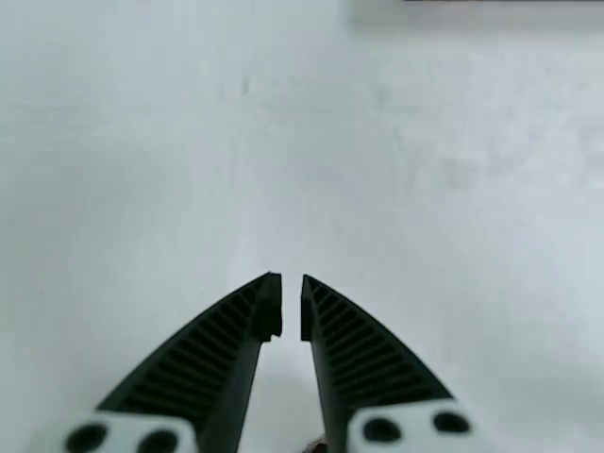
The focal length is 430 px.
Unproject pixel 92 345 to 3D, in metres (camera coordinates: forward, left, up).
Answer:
(0.283, 0.138, -0.079)

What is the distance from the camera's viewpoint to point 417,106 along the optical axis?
265mm

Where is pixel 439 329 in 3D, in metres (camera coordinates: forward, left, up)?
(0.262, -0.084, -0.064)

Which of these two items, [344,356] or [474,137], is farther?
[474,137]

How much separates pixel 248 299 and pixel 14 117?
26.1 cm

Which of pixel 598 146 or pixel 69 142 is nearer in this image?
pixel 598 146

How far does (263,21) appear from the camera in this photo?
27.5 cm

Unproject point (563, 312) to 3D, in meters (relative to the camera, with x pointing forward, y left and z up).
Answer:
(0.255, -0.156, -0.052)

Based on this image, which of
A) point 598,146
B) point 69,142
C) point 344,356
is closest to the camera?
point 344,356

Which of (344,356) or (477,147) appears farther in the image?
(477,147)

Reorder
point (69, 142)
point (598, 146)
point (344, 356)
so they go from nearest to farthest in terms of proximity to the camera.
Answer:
point (344, 356), point (598, 146), point (69, 142)

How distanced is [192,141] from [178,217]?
5.0cm

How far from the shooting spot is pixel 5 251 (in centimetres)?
28.9

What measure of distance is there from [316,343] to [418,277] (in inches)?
6.76

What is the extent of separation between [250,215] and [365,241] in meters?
0.075

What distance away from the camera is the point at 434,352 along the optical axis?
0.860 ft

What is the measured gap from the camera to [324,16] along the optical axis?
0.271 m

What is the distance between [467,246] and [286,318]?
120 mm

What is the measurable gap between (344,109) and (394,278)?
0.111 metres

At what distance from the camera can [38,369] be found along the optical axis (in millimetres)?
286

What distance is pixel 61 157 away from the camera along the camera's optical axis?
0.936 ft

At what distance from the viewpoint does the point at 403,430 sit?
72mm

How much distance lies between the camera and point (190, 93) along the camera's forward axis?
0.913 feet
